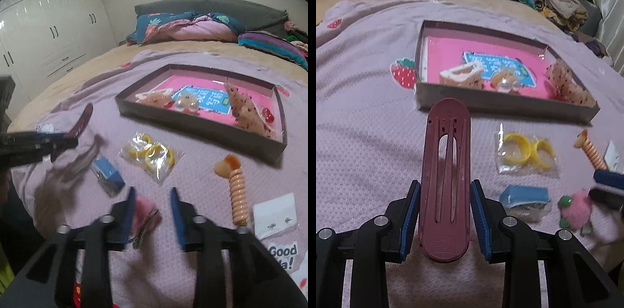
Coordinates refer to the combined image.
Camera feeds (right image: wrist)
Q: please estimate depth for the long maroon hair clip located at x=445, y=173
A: Roughly 11.8 cm
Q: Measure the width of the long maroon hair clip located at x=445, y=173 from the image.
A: Roughly 3.1 cm
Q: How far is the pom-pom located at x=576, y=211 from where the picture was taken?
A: Roughly 14.2 cm
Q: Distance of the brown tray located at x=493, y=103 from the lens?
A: Roughly 21.8 cm
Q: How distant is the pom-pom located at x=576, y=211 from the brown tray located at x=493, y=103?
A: Roughly 15.6 cm
